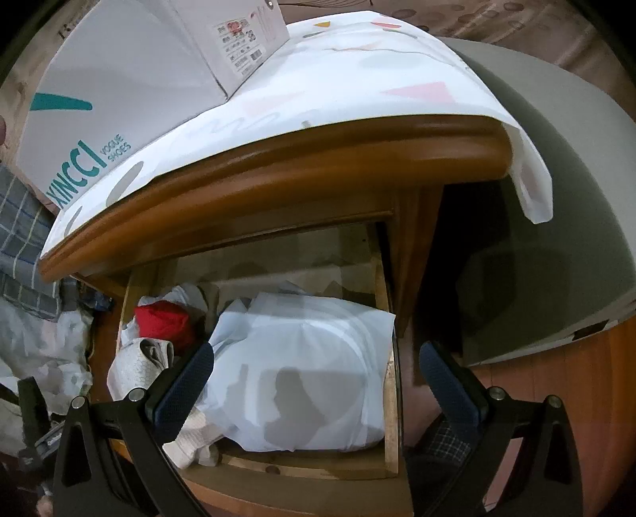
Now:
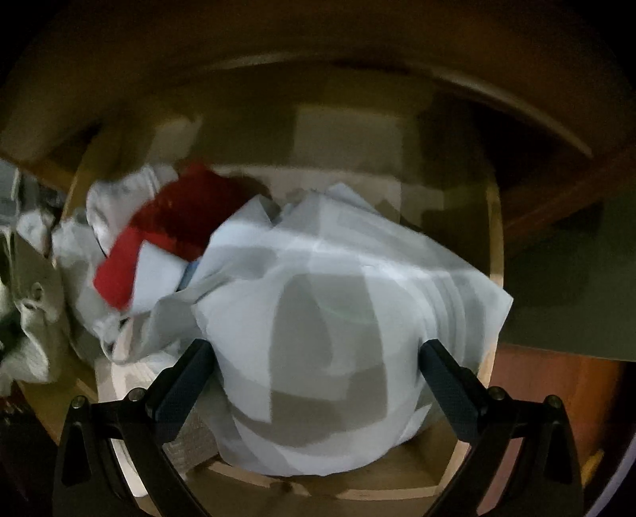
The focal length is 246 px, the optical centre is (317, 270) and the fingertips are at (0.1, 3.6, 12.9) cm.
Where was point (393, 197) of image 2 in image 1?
[336, 277]
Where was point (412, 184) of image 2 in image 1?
[348, 266]
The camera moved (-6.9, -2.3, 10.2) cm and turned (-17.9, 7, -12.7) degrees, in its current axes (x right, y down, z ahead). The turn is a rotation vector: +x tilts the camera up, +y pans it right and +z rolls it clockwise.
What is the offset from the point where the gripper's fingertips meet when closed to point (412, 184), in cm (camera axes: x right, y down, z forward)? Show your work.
Match in image 1: (348, 266)
Lens distortion: too large to triangulate
Estimated depth ≈ 18.5 cm
Right of the camera ≈ 7.9 cm
Down from the camera ≈ -7.1 cm
From the fingertips = (right, down, depth) - fingertips = (7.9, -7.1, 18.5) - (0.1, 3.6, 12.9) = (7.8, -10.7, 5.6) cm
Between the fingers? no
